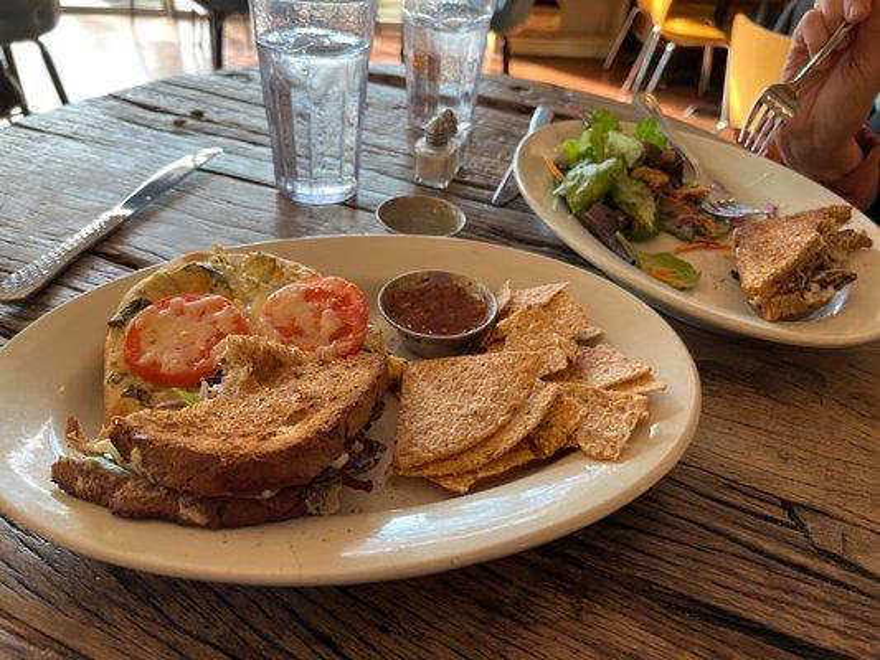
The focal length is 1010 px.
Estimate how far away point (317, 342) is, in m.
0.40
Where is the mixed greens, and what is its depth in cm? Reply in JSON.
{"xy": [634, 195], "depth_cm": 55.2}
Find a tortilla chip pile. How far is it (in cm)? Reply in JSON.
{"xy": [519, 395], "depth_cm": 38.0}
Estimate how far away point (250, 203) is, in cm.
54.7
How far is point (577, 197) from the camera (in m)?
0.54
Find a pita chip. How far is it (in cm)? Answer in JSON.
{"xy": [496, 439], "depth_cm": 37.3}
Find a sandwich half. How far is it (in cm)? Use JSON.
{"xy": [235, 441], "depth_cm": 33.5}
